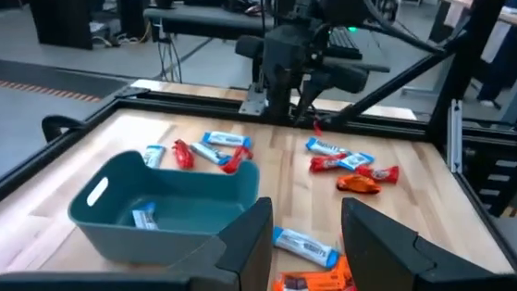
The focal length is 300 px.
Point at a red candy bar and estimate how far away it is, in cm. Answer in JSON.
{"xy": [382, 174], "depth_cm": 52.9}
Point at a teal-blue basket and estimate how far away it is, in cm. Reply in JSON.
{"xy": [201, 200], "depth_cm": 44.8}
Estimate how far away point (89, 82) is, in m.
2.813
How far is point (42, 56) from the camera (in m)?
3.272
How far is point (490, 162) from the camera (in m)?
0.674
